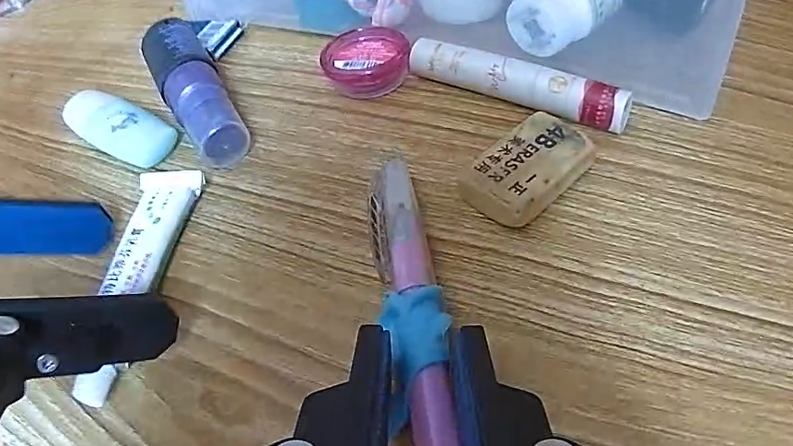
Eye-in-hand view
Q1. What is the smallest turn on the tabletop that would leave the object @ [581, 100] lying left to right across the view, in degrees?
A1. 33

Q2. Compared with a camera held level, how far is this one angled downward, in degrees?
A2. 49

